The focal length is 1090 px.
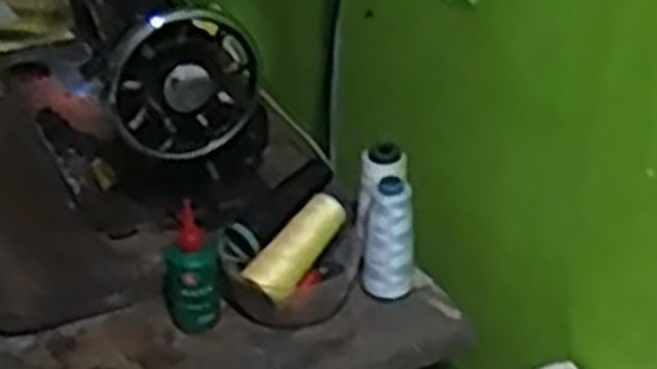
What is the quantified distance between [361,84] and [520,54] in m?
0.254

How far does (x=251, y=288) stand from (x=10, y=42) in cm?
60.5

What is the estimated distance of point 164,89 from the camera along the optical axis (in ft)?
3.088

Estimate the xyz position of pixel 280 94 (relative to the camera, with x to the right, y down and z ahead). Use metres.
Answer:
(-0.057, -0.107, 1.335)

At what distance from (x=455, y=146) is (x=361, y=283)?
15.1 centimetres

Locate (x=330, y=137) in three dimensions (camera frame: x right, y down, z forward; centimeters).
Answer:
(0.2, -4.8, 115.3)

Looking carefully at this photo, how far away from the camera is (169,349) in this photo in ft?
3.048

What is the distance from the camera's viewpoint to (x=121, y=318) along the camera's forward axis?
3.093ft

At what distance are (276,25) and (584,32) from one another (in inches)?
21.78

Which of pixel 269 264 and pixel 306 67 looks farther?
pixel 306 67

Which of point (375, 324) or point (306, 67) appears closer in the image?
point (375, 324)

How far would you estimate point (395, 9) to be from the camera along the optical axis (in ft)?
3.425

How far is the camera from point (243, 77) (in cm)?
97.7

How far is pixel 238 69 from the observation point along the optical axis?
3.190 feet

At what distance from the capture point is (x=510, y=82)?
89.8cm

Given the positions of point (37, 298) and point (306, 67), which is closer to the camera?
point (37, 298)

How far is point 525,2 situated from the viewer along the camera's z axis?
85.7cm

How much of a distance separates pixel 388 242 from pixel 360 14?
0.806 feet

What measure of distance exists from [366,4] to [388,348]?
34.3cm

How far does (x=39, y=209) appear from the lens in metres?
1.081

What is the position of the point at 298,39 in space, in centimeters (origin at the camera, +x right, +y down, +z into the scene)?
(-3.3, -16.3, 125.7)
